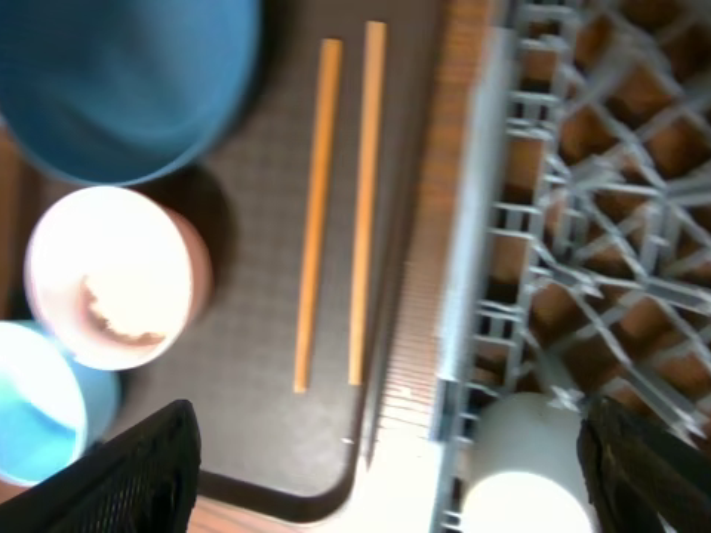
* **fingertip offset to the dark brown serving tray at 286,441:** left: 70 mm, then down: 188 mm, then forward: 188 mm
* **the light blue bowl at 28,404 forward offset from the gripper tips along the approach axis:** 222 mm
* **TCP lateral offset to the light blue bowl at 28,404:** left: 280 mm
